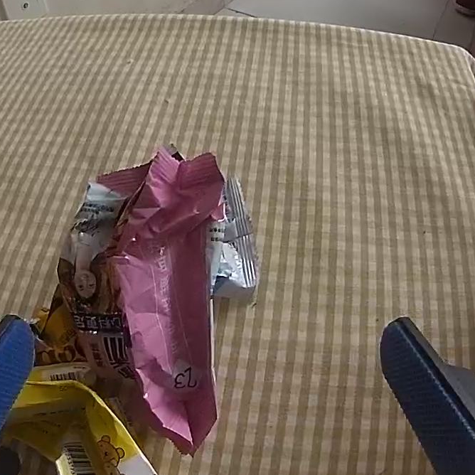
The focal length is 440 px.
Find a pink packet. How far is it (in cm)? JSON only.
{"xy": [160, 263], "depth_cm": 19.7}
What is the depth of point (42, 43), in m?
0.416
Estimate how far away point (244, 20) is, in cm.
40.6
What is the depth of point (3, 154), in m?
0.329
